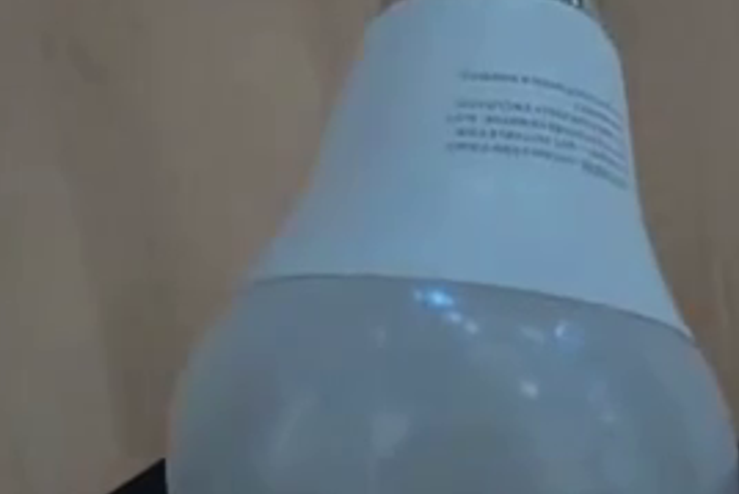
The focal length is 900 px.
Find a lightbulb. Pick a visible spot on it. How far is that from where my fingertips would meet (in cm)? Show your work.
Where the fingertips would meet: pixel (459, 446), depth ≈ 10.9 cm
Lightbulb: pixel (453, 484), depth ≈ 7.0 cm
Ahead = object depth - fingertip depth = 7.0 - 10.9 = -3.9 cm
Right of the fingertips ≈ -0.4 cm
Down from the fingertips ≈ -0.4 cm
Straight-line distance = sqrt(ahead^2 + right^2 + down^2) = sqrt((-3.9)^2 + (-0.4)^2 + (-0.4)^2) = 3.9 cm
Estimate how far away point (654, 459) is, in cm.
7.4
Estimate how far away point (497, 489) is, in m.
0.07
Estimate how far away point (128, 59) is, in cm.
14.5
